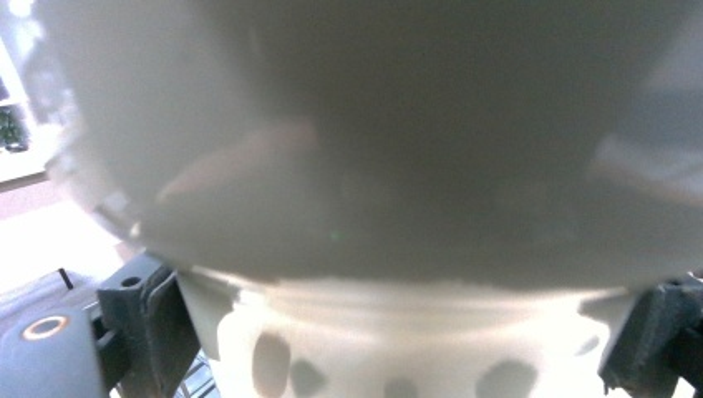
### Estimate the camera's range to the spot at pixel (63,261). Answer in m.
1.33 metres.

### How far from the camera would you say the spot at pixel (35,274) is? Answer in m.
1.27 metres.

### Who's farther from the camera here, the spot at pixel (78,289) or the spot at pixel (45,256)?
The spot at pixel (78,289).

